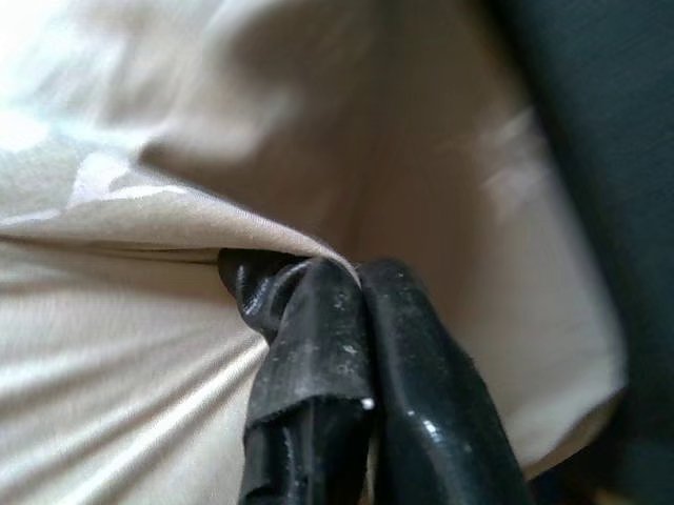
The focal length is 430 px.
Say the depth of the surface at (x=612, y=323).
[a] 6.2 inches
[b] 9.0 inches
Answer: [b] 9.0 inches
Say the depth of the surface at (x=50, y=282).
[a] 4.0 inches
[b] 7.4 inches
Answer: [a] 4.0 inches
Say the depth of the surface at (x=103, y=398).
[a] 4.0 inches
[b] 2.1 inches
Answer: [a] 4.0 inches
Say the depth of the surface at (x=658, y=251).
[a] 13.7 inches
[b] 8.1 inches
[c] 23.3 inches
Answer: [b] 8.1 inches
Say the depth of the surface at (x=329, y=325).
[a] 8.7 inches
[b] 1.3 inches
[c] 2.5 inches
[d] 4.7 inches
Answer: [c] 2.5 inches
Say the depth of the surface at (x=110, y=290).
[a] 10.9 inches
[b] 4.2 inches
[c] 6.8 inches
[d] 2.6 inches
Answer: [b] 4.2 inches
